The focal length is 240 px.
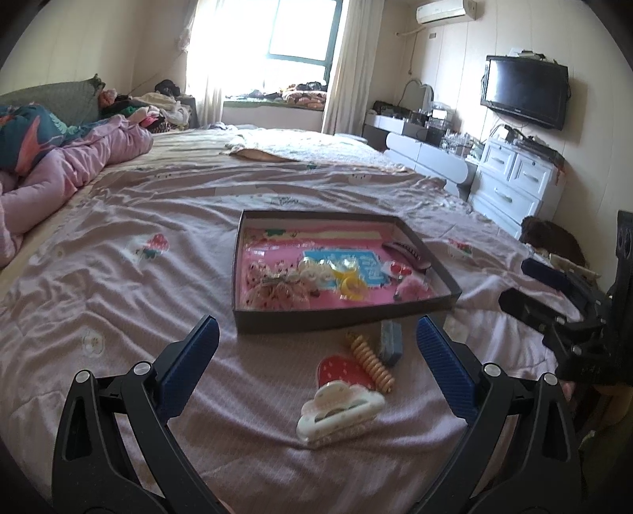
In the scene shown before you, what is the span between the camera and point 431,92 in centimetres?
199.6

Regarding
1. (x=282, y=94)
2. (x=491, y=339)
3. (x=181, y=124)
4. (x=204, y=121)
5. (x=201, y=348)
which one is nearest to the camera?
(x=201, y=348)

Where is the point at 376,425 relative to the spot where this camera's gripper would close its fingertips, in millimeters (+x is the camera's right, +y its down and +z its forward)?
(51, 112, 33)

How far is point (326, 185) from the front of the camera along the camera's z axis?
0.660 m

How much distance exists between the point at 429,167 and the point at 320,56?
91.27 inches

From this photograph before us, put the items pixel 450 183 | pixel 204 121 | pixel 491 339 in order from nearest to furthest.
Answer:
1. pixel 491 339
2. pixel 450 183
3. pixel 204 121

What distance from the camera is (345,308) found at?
25.1 cm

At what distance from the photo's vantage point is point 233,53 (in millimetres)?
2045

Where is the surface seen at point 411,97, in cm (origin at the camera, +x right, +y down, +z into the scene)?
(115.5, -187.2, 234.1)

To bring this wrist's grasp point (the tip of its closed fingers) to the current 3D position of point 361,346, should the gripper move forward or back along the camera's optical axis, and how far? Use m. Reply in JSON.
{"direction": "forward", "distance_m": 0.101}

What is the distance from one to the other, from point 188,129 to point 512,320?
8.919ft

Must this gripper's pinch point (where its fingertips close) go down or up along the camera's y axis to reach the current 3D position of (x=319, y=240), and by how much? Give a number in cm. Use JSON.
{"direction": "up", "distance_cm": 5.5}

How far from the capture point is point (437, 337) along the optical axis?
0.290 ft

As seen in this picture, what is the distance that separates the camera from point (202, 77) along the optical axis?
1.943 meters

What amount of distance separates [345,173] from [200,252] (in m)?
0.531

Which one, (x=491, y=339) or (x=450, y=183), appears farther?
(x=450, y=183)

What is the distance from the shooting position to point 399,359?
0.237m

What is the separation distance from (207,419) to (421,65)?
3.278 m

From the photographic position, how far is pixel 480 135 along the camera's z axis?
152.6cm

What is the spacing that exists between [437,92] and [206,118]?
250.3 centimetres

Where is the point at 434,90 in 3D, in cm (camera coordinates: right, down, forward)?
(126.6, -172.3, 195.0)

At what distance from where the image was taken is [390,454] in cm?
14.4

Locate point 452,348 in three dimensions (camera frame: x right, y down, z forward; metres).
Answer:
(0.053, 0.037, 0.079)

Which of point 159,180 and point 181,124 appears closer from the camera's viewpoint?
point 159,180

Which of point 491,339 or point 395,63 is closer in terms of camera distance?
point 491,339

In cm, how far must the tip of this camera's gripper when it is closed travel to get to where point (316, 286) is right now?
18.8

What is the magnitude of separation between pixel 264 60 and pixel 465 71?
7.747ft
